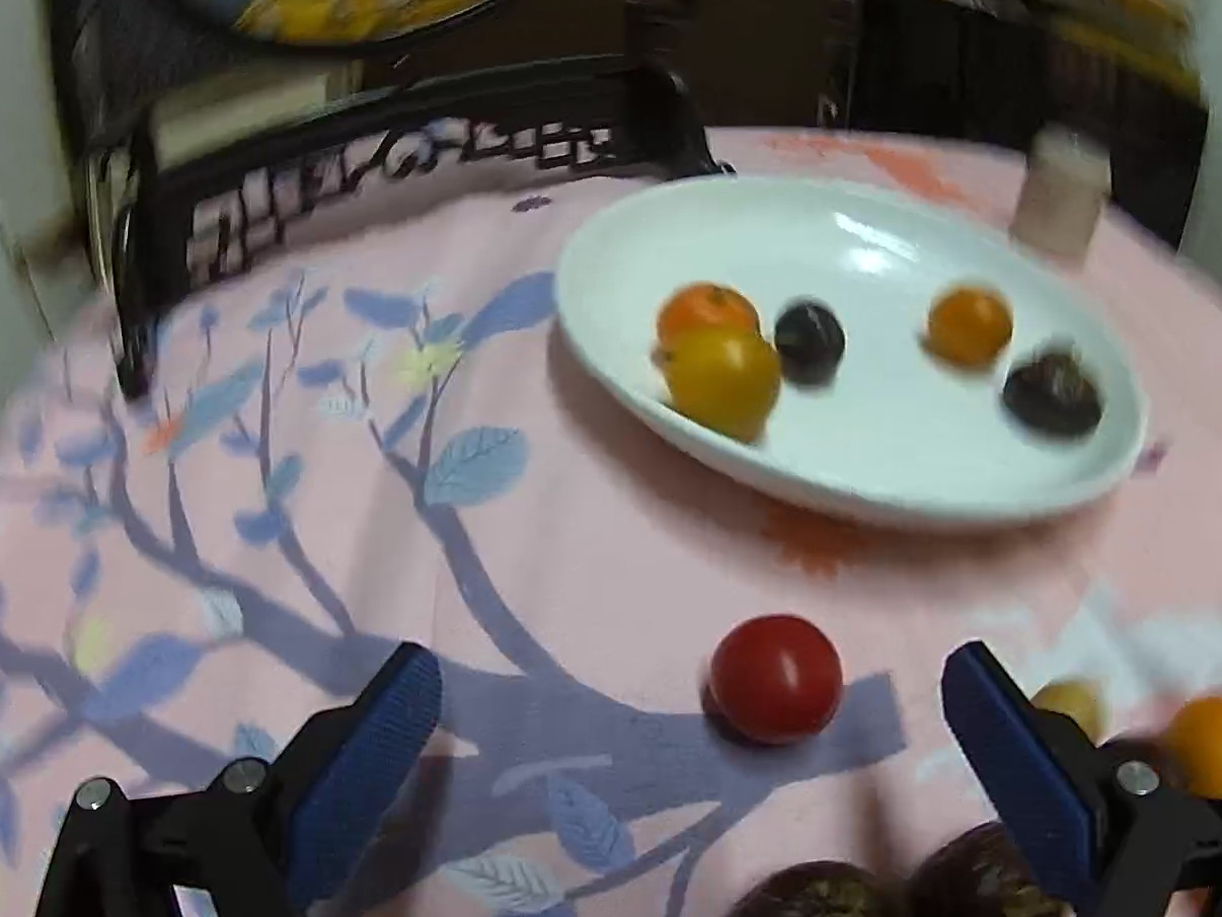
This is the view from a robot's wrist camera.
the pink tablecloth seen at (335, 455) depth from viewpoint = 7.9 inches
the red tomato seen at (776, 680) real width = 1.3 inches
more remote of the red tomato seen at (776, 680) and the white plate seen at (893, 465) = the white plate
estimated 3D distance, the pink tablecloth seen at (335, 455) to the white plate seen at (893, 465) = 7.9 inches
